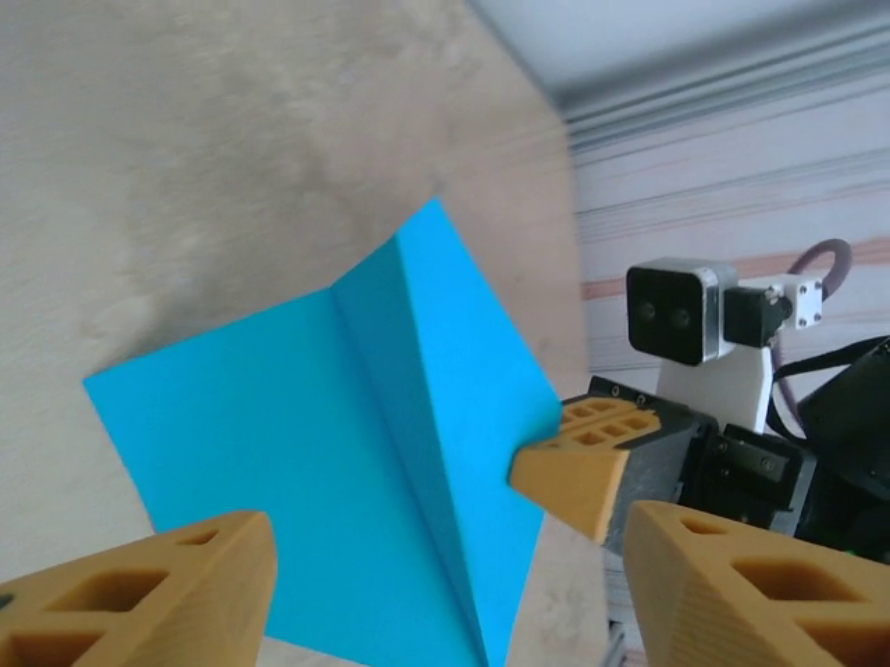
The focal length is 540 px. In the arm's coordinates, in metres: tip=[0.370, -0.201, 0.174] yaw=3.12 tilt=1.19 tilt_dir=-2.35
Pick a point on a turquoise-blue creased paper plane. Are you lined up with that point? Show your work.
Turquoise-blue creased paper plane: at (363, 410)
Where the gripper would land if it went straight down: (16, 503)
Error right in the image ≈ 0.061 m
Error up in the image ≈ 0.031 m
Image right, in the arm's axes = (cos(yaw), sin(yaw)) = (cos(3.12), sin(3.12)) = (-1.000, 0.022)
Image up, in the arm's axes = (-sin(yaw), cos(yaw)) = (-0.022, -1.000)
Move = error right × image right + error up × image up = 0.061 × (-1.000, 0.022) + 0.031 × (-0.022, -1.000) = (-0.062, -0.030) m
New position = tip + move = (0.370, -0.201) + (-0.062, -0.030) = (0.308, -0.231) m
Distance to move = √((-0.062)² + (-0.030)²) = 0.069 m
Lined up (within 0.02 m)? 0.069 ≥ 0.02, so no
